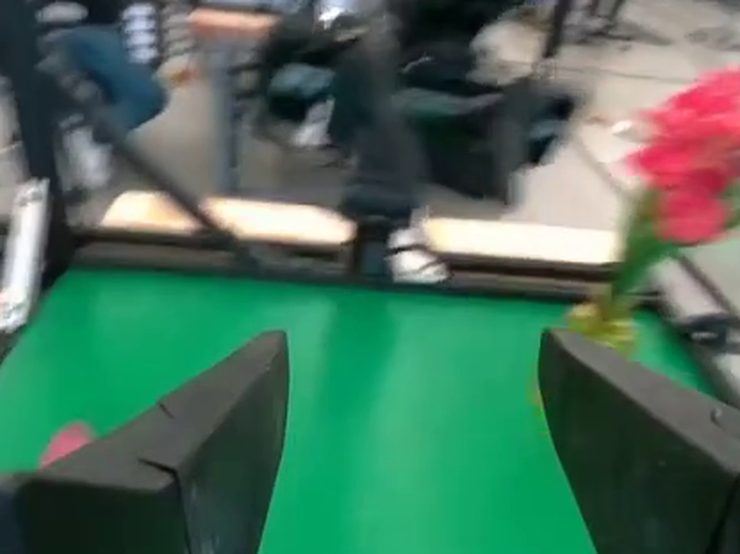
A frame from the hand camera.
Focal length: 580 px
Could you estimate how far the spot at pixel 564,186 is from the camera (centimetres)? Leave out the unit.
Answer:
304.5
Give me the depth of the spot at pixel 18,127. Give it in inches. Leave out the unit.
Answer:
22.0
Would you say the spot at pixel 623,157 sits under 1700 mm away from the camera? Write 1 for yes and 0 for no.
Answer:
0
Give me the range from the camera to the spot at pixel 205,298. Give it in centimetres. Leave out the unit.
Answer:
66.0
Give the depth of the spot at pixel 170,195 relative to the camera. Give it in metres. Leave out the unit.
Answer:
0.620
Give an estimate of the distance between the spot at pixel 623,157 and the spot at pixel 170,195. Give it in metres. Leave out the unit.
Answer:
3.350
